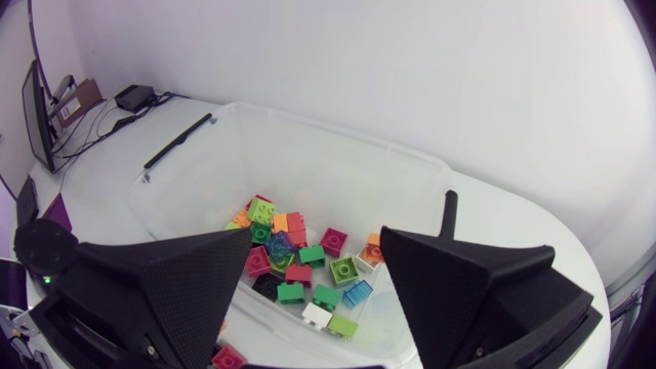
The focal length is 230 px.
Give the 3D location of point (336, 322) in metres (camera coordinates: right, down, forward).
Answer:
(0.020, 0.169, 0.224)

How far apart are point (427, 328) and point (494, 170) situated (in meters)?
0.493

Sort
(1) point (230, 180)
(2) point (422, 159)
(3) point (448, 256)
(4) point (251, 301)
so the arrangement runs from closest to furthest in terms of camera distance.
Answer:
1. (3) point (448, 256)
2. (4) point (251, 301)
3. (2) point (422, 159)
4. (1) point (230, 180)

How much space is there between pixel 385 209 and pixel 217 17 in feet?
1.873

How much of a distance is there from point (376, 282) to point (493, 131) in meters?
0.357

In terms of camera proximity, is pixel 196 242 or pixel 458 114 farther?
pixel 458 114

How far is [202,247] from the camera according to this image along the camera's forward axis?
6.3 cm

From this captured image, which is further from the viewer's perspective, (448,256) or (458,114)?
(458,114)

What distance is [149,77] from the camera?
0.741m

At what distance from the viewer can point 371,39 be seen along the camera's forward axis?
1.194 ft

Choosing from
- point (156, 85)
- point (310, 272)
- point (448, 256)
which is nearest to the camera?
point (448, 256)

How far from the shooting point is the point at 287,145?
27.6cm

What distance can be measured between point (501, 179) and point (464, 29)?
0.335 m

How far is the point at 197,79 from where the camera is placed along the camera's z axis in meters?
0.626

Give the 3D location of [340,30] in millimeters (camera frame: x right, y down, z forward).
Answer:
(41, -265, 375)

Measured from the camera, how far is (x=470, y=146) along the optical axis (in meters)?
0.405

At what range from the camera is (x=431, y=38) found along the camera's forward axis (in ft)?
1.029

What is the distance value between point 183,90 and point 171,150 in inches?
24.94

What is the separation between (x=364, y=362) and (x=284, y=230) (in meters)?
0.235

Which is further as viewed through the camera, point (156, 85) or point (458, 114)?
point (156, 85)

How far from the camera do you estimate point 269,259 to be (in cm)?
28.5

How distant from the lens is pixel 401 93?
1.350 feet

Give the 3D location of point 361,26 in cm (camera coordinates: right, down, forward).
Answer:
(7.6, -26.3, 35.4)
